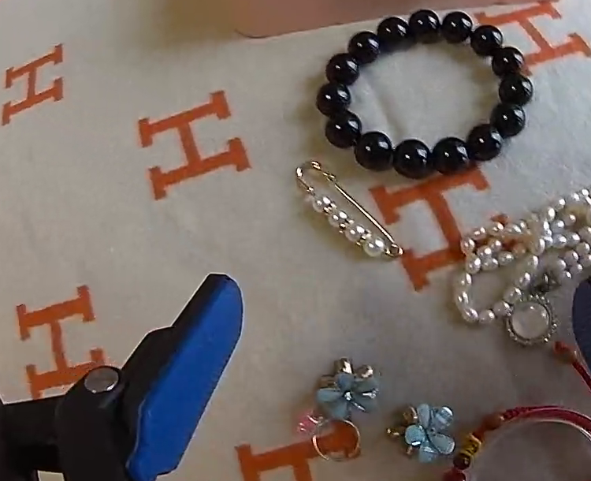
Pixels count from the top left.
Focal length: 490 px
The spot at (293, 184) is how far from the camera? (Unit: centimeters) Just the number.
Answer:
20.0
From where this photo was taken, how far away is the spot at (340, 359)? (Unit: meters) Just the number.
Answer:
0.174
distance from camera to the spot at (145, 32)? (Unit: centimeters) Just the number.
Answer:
24.2
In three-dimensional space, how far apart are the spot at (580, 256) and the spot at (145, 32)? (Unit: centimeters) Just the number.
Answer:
24.3
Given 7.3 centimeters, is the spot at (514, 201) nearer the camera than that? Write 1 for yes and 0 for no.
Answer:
0
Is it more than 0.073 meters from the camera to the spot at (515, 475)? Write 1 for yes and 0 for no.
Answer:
1
